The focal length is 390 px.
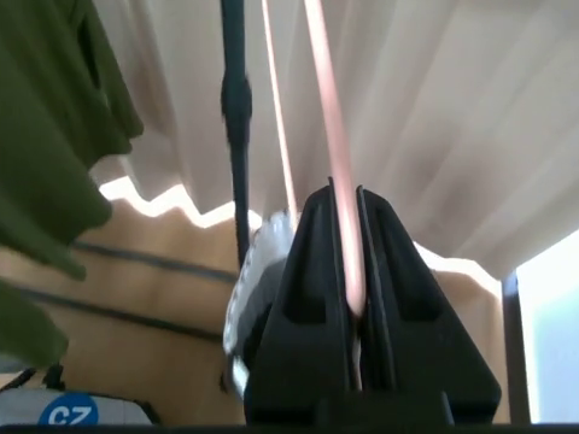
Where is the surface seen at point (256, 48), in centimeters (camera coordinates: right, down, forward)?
(-5.3, -27.7, 64.4)

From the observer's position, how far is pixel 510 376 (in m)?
0.972

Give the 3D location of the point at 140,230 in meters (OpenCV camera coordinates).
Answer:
(-0.410, 0.039, 1.110)

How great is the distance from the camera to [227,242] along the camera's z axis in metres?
1.120

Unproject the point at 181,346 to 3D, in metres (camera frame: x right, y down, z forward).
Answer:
(-0.270, 0.328, 1.000)

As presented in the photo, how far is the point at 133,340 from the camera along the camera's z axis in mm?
997

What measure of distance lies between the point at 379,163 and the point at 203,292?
57.3 cm

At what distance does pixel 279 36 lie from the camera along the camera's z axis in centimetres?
61.1

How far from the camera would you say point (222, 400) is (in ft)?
3.142

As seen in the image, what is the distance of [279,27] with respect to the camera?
0.593 m

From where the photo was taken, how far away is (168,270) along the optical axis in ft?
3.527

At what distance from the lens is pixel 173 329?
101.5 centimetres

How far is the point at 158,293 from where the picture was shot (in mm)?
1051
